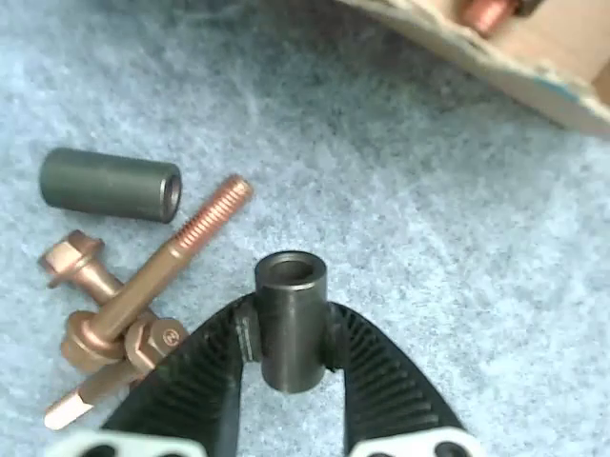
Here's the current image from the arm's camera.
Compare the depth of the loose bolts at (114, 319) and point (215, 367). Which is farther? loose bolts at (114, 319)
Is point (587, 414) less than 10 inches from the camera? yes
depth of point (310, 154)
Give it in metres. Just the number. 0.131
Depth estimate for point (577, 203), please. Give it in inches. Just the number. 5.4
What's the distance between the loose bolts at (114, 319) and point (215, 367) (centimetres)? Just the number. 5.4
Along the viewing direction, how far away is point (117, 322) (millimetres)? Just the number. 130
